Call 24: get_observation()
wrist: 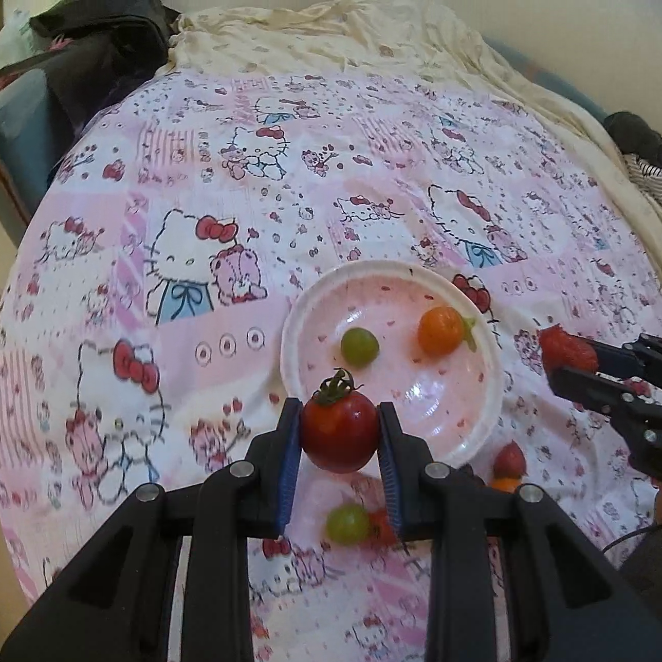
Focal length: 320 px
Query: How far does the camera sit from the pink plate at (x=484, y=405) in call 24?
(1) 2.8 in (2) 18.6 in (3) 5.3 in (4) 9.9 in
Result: (4) 9.9 in
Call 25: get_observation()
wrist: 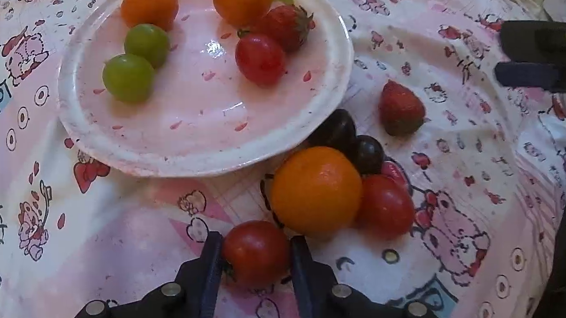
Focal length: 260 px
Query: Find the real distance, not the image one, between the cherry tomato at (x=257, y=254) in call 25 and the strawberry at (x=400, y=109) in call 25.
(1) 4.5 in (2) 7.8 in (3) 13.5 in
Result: (1) 4.5 in
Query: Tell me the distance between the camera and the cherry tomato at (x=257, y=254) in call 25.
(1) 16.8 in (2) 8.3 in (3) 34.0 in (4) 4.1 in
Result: (4) 4.1 in
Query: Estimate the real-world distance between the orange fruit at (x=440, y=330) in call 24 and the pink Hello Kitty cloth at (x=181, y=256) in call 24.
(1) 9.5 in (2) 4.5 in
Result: (1) 9.5 in
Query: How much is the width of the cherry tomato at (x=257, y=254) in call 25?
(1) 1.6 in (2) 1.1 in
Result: (2) 1.1 in
